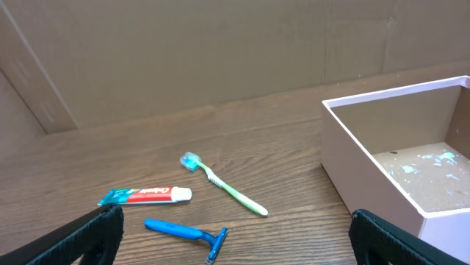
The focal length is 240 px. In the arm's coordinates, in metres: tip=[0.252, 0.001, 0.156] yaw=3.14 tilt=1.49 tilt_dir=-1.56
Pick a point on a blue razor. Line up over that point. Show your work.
Blue razor: at (181, 231)
Where the gripper would land: below the picture
Error right in the picture ≈ -0.090 m
Error up in the picture ≈ 0.118 m
Picture right, in the arm's axes = (cos(yaw), sin(yaw)) = (cos(3.14), sin(3.14)) = (-1.000, 0.002)
Picture up, in the arm's axes = (-sin(yaw), cos(yaw)) = (-0.002, -1.000)
Move = error right · picture right + error up · picture up = -0.090 · (-1.000, 0.002) + 0.118 · (-0.002, -1.000) = (0.090, -0.118) m
New position = tip + move = (0.252, 0.001) + (0.090, -0.118) = (0.342, -0.117) m
Distance to move = √(0.090² + (-0.118)²) = 0.148 m
Lined up before the move (within 0.02 m)? 0.148 ≥ 0.02, so no
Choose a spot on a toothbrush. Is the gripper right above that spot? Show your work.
Toothbrush: at (192, 161)
Where the gripper would land: below the picture
Error right in the picture ≈ -0.100 m
Error up in the picture ≈ 0.258 m
Picture right, in the arm's axes = (cos(yaw), sin(yaw)) = (cos(3.14), sin(3.14)) = (-1.000, 0.002)
Picture up, in the arm's axes = (-sin(yaw), cos(yaw)) = (-0.002, -1.000)
Move = error right · picture right + error up · picture up = -0.100 · (-1.000, 0.002) + 0.258 · (-0.002, -1.000) = (0.099, -0.258) m
New position = tip + move = (0.252, 0.001) + (0.099, -0.258) = (0.351, -0.257) m
Distance to move = √(0.099² + (-0.258)²) = 0.276 m
Lined up (within 0.02 m)? 0.276 ≥ 0.02, so no
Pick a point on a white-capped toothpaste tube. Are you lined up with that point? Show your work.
White-capped toothpaste tube: at (167, 194)
Where the gripper would land: below the picture
Error right in the picture ≈ -0.123 m
Error up in the picture ≈ 0.181 m
Picture right, in the arm's axes = (cos(yaw), sin(yaw)) = (cos(3.14), sin(3.14)) = (-1.000, 0.002)
Picture up, in the arm's axes = (-sin(yaw), cos(yaw)) = (-0.002, -1.000)
Move = error right · picture right + error up · picture up = -0.123 · (-1.000, 0.002) + 0.181 · (-0.002, -1.000) = (0.123, -0.181) m
New position = tip + move = (0.252, 0.001) + (0.123, -0.181) = (0.375, -0.180) m
Distance to move = √(0.123² + (-0.181)²) = 0.219 m
Lined up (within 0.02 m)? 0.219 ≥ 0.02, so no
